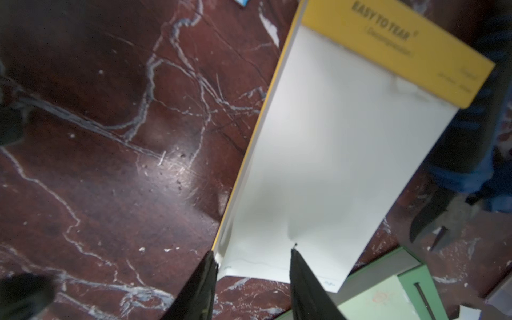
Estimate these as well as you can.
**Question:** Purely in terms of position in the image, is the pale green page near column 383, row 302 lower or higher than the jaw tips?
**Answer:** lower

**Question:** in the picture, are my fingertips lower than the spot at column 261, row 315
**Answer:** no

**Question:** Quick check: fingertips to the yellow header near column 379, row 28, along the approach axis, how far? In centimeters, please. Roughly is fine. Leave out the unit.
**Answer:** 2

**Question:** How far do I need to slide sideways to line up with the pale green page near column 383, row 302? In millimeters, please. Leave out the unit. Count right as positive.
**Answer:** 99

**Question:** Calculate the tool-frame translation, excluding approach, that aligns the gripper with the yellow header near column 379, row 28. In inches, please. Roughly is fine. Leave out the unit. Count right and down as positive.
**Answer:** 2, -4

